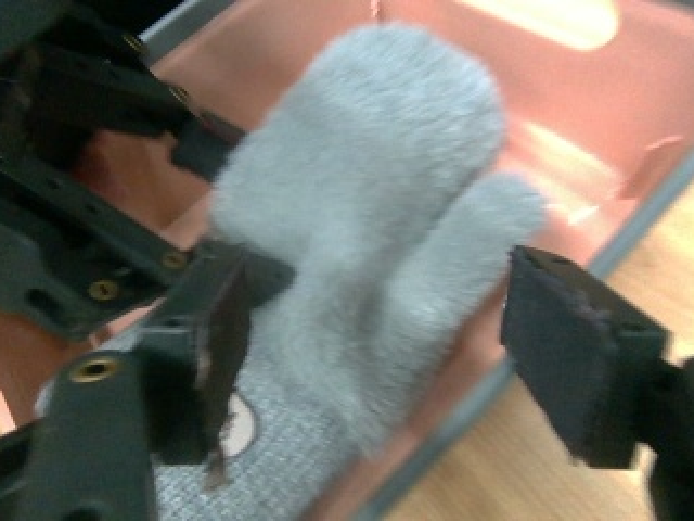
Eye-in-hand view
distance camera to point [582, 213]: 8 inches.
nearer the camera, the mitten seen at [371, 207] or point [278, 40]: The mitten seen at [371, 207].
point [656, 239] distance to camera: 8 inches.
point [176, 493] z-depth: 5 inches.
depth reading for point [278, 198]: 6 inches.
